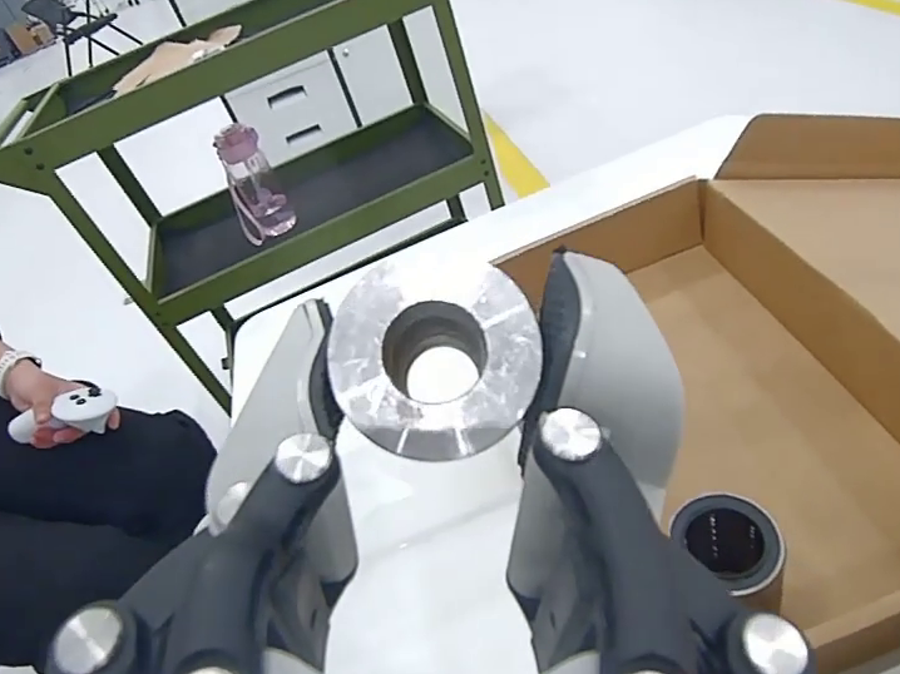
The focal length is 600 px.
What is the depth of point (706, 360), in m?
0.425
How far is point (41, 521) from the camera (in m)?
0.652
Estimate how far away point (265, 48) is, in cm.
85.5
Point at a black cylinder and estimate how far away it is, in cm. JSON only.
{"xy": [728, 543], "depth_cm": 28.5}
